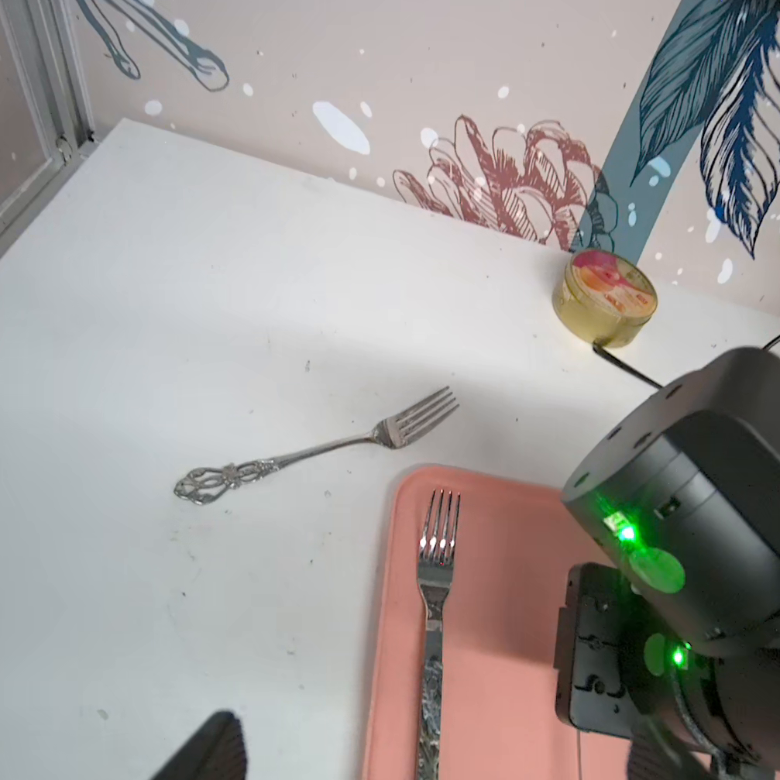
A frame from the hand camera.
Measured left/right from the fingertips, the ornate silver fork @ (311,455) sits 0.092 m to the left.
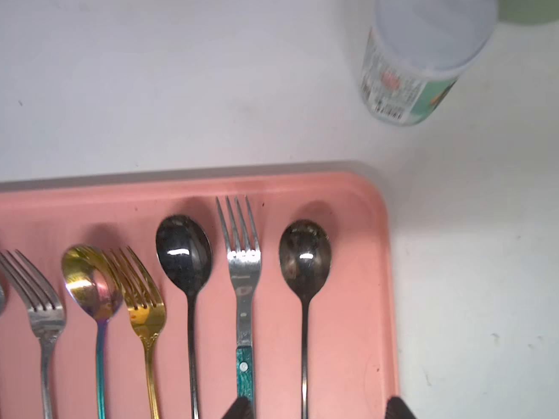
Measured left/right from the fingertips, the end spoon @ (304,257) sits 0.011 m to the left.
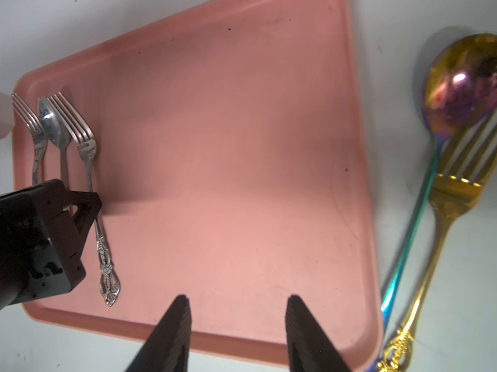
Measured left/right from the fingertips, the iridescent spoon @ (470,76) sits 0.132 m to the right.
